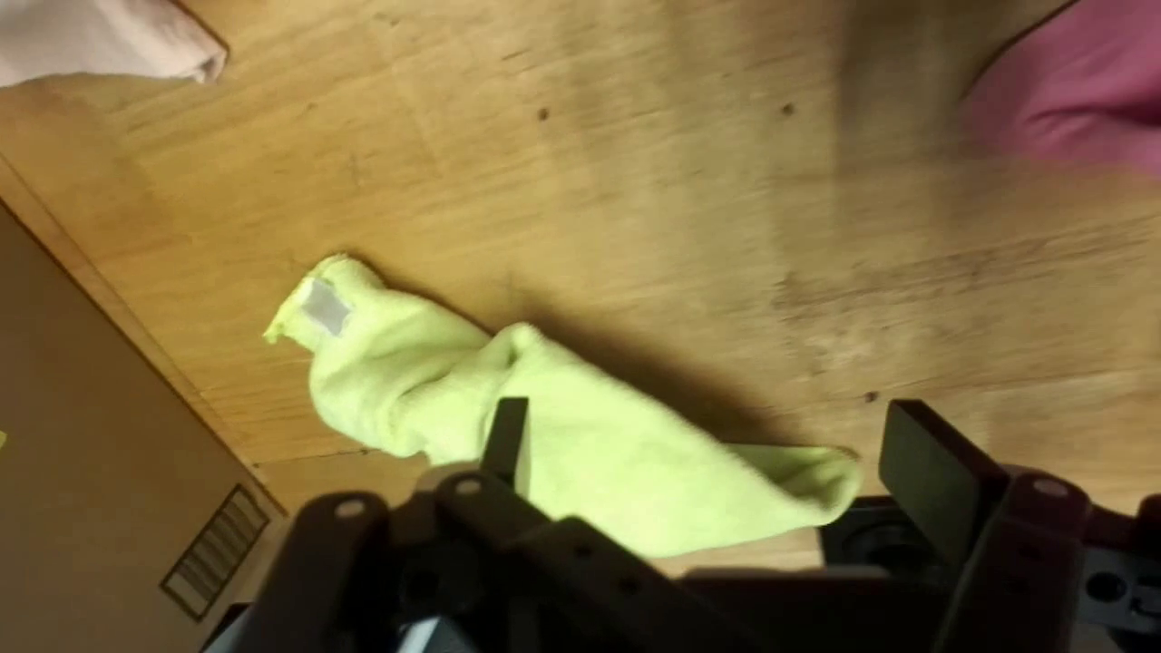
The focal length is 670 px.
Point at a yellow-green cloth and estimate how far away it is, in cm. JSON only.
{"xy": [678, 492], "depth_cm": 31.5}
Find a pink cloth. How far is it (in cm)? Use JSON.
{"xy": [106, 37], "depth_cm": 25.2}
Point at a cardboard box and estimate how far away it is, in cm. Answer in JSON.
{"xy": [142, 522], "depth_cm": 37.1}
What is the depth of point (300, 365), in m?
0.38
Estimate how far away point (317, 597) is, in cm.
8.8
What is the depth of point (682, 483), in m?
0.31
